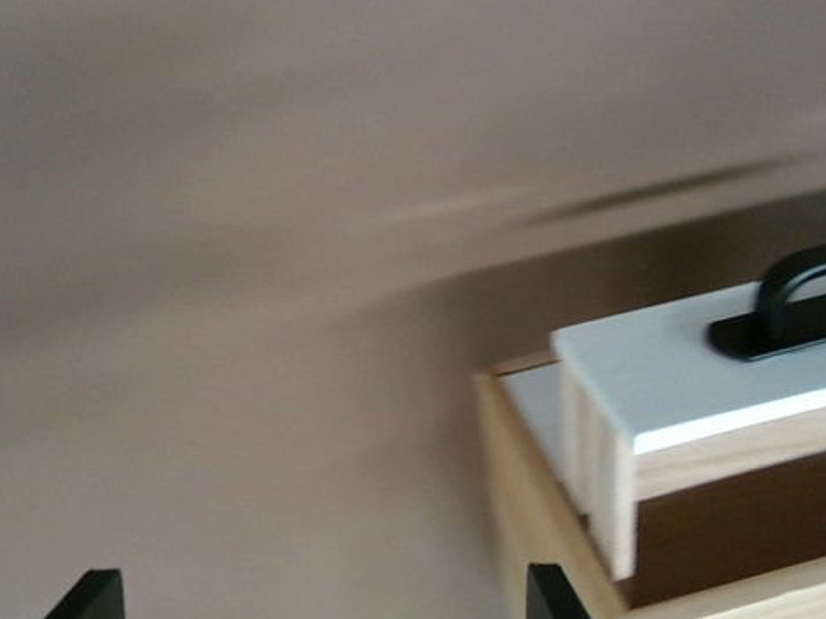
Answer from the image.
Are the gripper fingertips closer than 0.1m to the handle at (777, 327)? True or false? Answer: False.
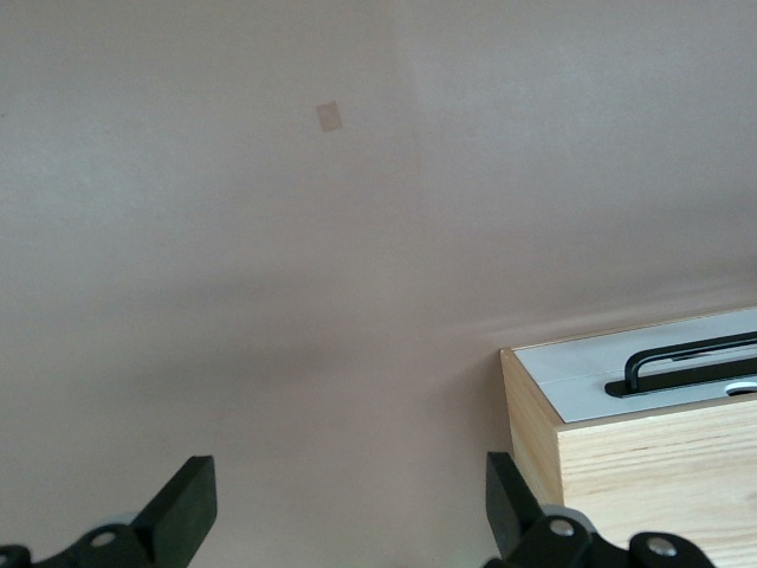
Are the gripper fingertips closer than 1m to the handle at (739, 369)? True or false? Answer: True.
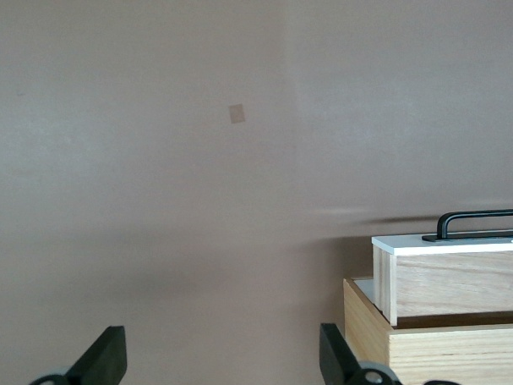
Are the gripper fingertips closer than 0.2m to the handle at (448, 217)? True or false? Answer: False.
